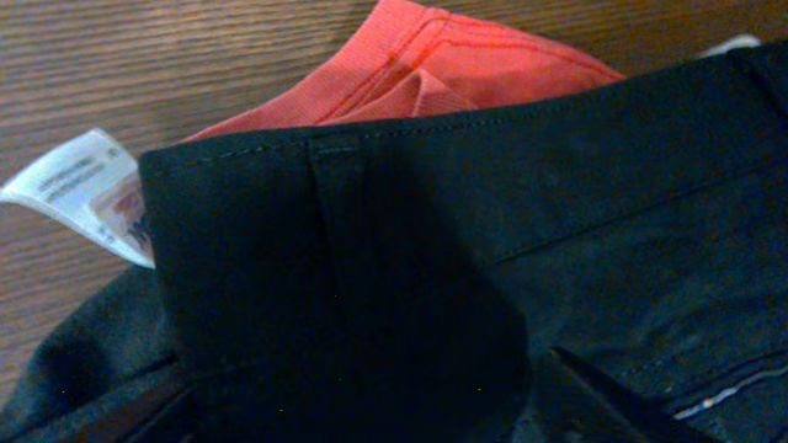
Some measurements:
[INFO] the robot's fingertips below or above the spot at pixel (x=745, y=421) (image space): above
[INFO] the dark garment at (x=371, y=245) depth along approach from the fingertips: 0.5 in
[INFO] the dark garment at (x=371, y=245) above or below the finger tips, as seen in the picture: above
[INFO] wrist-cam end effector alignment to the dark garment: 0.2 in to the left and 1.0 in up
